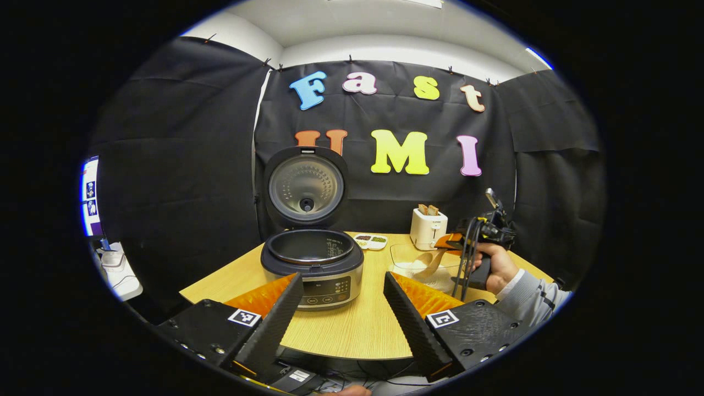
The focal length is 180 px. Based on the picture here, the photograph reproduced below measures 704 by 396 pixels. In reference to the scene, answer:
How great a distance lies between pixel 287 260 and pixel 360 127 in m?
0.89

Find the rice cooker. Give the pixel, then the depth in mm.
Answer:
(312,264), 299 mm

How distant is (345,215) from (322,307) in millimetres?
685

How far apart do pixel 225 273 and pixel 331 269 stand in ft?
1.16

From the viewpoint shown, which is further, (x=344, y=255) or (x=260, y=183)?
(x=260, y=183)

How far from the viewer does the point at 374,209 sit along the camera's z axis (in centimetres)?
95.4

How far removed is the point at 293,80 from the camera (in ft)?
2.99

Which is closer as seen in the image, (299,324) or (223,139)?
(299,324)

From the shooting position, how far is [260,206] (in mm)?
999

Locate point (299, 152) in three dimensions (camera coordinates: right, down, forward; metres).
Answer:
(-0.123, -0.124, 0.389)

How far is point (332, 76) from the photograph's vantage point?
905mm

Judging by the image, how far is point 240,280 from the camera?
0.35m

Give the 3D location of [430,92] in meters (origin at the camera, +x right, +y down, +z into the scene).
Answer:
(0.521, -0.792, 0.870)

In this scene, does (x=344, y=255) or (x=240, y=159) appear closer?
(x=344, y=255)

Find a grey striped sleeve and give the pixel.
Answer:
(531, 300)

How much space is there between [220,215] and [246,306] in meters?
0.95

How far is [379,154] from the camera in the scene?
929 millimetres

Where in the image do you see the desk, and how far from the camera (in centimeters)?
[352,325], 25.9 centimeters

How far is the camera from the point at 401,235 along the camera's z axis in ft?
2.73

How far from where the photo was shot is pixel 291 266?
0.29 meters
